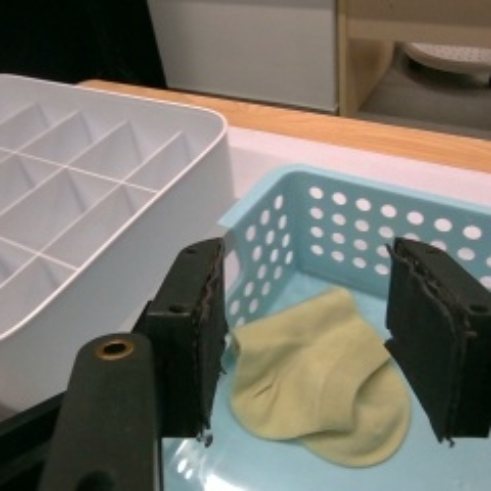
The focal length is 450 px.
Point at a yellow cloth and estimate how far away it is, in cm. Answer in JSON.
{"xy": [318, 393], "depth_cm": 23.0}
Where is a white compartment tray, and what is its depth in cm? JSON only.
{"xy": [62, 172], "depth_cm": 34.7}
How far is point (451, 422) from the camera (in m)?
0.074
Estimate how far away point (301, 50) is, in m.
1.476
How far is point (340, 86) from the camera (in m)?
1.505
